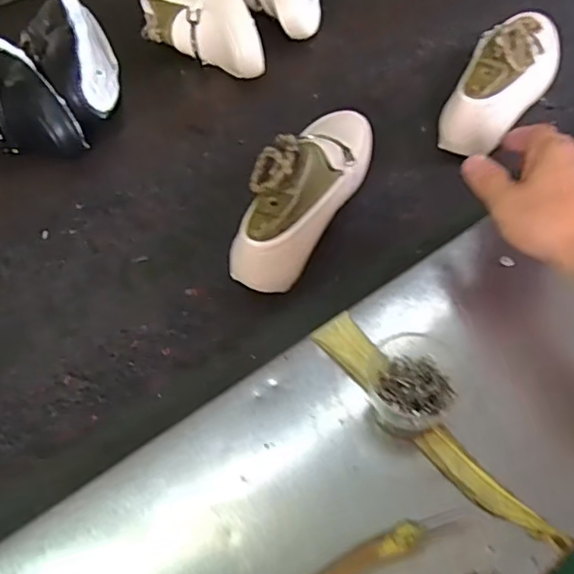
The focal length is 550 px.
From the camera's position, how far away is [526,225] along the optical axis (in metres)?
0.394

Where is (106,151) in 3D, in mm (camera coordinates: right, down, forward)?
(-195, -144, 623)

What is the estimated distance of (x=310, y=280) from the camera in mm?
512

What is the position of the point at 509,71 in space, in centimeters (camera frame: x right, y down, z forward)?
(22.3, -21.2, 57.5)

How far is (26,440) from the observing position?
416 mm

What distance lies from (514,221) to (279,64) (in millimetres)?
424

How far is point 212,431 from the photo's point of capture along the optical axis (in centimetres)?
38.0

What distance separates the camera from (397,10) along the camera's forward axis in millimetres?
818

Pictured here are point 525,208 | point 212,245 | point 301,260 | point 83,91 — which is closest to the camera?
point 525,208

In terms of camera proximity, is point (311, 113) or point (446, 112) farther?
point (311, 113)

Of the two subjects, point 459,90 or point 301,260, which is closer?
point 301,260

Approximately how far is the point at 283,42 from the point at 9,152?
361mm

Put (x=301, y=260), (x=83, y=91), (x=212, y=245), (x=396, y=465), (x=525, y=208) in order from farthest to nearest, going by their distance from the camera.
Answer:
(x=83, y=91) → (x=212, y=245) → (x=301, y=260) → (x=525, y=208) → (x=396, y=465)

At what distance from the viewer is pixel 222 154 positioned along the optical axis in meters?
0.626

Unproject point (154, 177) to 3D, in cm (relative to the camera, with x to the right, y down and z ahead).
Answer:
(-13.9, -11.3, 60.2)

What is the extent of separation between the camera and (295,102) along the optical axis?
677 mm

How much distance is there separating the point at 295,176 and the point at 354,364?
169 millimetres

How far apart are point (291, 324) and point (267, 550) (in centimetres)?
20.5

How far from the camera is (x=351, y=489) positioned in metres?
0.345

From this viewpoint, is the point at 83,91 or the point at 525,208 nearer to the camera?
the point at 525,208

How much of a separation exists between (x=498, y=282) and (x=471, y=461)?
18.3 cm

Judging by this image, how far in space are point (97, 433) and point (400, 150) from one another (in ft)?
1.381

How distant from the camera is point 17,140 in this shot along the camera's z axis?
0.599 metres
